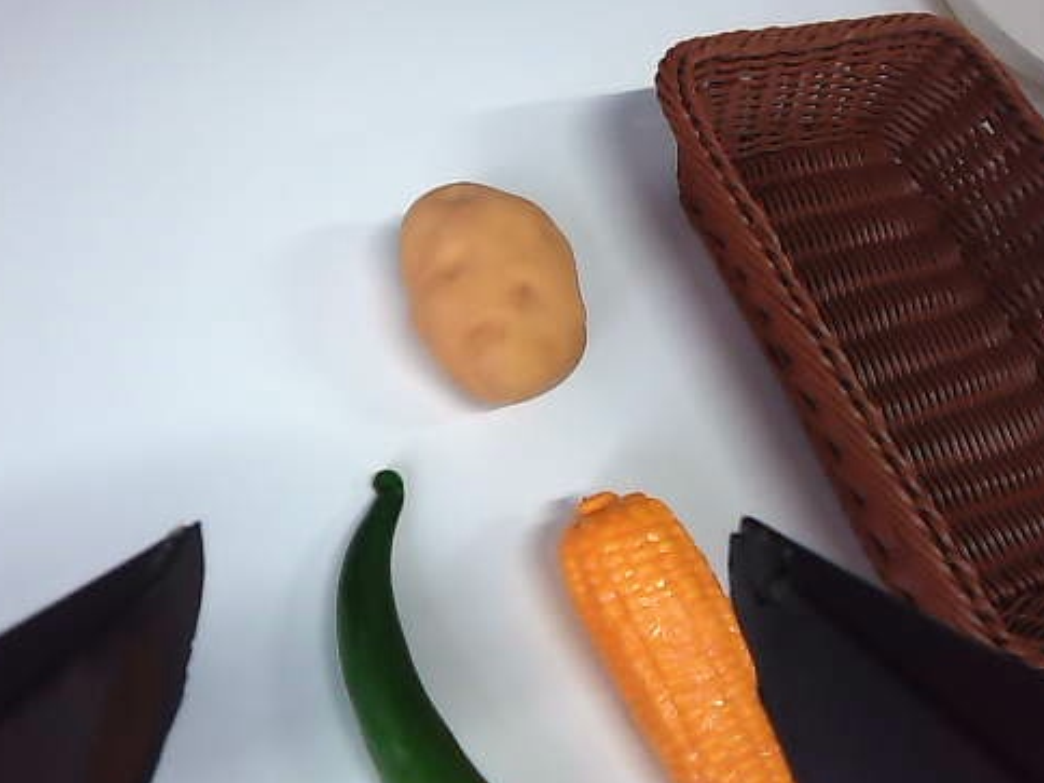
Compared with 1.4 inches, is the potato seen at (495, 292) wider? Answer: yes
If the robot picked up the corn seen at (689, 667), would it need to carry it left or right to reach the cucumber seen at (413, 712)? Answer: left
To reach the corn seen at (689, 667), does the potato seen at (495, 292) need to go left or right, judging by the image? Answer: right
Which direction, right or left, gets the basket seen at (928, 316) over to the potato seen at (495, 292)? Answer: left
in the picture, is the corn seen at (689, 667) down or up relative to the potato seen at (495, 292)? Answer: down
